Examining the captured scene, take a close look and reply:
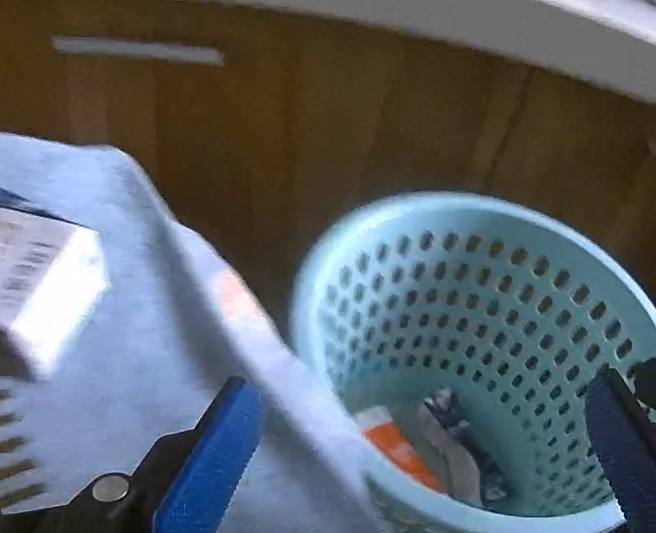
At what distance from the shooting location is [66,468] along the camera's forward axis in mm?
165

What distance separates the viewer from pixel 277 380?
201 mm

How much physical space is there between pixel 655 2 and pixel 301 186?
45.6 cm

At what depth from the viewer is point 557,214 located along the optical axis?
44.8 cm

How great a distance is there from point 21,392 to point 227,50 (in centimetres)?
27.3

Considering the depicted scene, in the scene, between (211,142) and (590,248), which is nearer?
(590,248)

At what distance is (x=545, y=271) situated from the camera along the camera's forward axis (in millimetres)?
408

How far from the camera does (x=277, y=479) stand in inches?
6.99

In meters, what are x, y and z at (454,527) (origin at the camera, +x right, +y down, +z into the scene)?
(0.054, 0.123, 0.218)

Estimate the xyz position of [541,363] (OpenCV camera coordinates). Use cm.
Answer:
(19.0, 9.0, 43.9)

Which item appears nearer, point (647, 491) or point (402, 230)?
point (647, 491)

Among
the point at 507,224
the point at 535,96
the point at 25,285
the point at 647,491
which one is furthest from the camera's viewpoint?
the point at 507,224

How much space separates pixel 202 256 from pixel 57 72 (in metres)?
0.25

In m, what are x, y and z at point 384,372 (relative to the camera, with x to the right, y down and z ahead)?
(0.053, 0.103, 0.499)

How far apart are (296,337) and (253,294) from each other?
0.862 feet

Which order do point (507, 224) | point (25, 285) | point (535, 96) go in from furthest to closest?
point (507, 224), point (535, 96), point (25, 285)

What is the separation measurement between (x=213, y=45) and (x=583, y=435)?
42.3cm

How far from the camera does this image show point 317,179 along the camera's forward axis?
0.44 m

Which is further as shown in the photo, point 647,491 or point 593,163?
point 593,163

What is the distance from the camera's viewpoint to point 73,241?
0.611 feet

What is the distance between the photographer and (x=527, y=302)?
0.43m

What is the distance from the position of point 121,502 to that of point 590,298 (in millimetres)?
393

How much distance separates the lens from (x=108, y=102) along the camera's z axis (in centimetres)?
38.9
